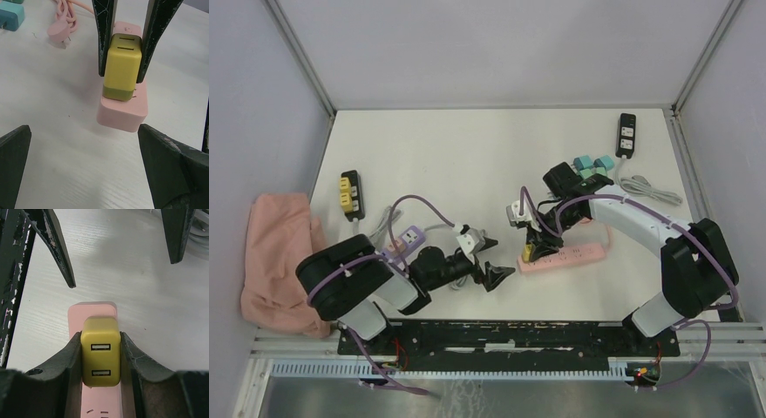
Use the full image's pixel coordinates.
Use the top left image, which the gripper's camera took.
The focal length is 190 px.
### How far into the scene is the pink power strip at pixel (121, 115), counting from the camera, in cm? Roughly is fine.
In camera coordinates, the pink power strip at pixel (121, 115) has a depth of 17 cm.

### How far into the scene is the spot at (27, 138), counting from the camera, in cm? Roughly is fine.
In camera coordinates, the spot at (27, 138) has a depth of 13 cm.

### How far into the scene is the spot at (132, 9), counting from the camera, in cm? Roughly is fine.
In camera coordinates, the spot at (132, 9) has a depth of 45 cm.

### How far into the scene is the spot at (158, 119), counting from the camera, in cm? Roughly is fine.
In camera coordinates, the spot at (158, 119) has a depth of 27 cm.

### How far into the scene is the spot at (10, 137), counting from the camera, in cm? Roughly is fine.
In camera coordinates, the spot at (10, 137) has a depth of 11 cm.

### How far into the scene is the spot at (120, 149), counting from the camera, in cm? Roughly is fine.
In camera coordinates, the spot at (120, 149) has a depth of 23 cm.

